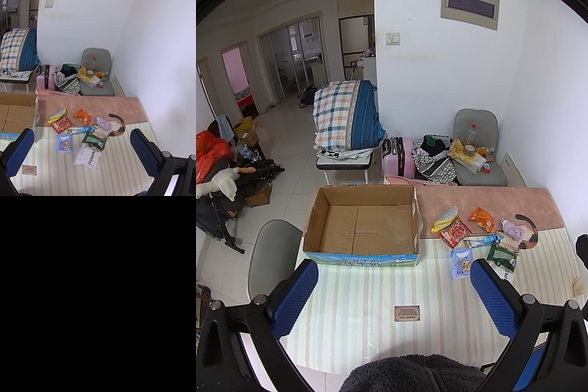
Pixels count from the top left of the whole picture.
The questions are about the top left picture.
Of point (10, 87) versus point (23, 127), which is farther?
point (10, 87)

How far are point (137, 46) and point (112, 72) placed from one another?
22.38 inches

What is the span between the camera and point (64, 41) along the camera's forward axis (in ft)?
3.82

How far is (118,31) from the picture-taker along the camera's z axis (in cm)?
116.5

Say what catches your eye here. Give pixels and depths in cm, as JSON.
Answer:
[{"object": "white bag", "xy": [88, 157], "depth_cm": 49.0}, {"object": "pink mat", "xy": [92, 106], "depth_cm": 77.4}, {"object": "yellow pouch", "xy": [58, 114], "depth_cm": 60.8}, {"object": "red packet", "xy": [62, 124], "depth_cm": 58.9}, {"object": "blue tissue pack", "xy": [64, 144], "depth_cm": 52.4}, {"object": "green packet", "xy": [94, 141], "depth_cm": 57.0}]

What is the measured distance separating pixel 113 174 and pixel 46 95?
0.64 metres

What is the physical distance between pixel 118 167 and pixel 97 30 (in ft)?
4.19

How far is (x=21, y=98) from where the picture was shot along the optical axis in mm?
558

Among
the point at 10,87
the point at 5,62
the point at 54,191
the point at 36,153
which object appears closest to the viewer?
the point at 54,191

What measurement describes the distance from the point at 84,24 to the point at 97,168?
1281 millimetres

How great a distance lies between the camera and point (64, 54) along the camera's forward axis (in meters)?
1.29

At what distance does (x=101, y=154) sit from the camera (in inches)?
21.07

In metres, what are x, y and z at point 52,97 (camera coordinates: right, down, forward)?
(-0.297, -0.003, 0.721)

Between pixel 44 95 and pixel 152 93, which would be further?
pixel 152 93

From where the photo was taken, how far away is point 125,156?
0.59 m

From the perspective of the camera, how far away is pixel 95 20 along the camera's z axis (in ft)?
3.42

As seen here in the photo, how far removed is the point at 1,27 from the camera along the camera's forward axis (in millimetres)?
2463

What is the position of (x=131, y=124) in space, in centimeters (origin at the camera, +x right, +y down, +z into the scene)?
(23.3, 18.0, 76.6)
